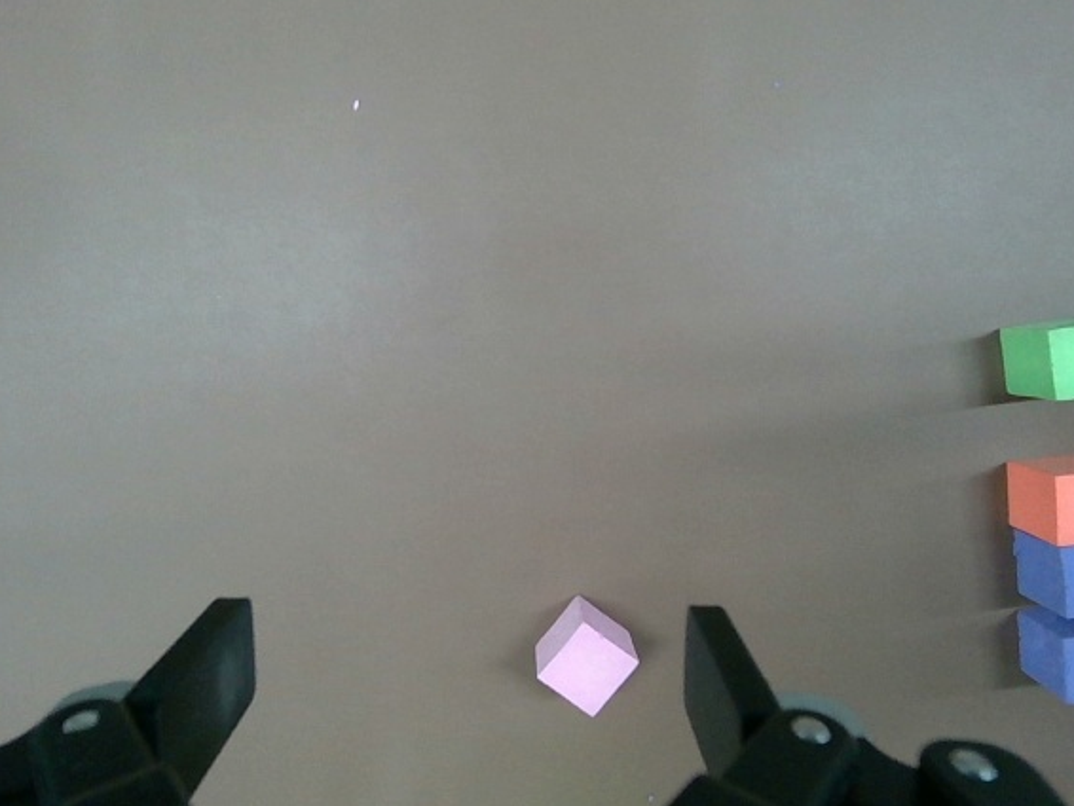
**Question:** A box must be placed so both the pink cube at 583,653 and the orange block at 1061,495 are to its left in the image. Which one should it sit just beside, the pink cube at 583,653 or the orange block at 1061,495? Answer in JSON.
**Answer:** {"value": "the orange block"}

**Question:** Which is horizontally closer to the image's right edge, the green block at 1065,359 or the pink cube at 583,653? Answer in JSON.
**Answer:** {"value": "the green block"}

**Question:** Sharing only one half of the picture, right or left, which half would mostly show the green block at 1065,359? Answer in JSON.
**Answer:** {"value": "right"}

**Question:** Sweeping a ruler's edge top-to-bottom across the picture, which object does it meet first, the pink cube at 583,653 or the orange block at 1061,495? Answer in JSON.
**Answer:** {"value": "the orange block"}

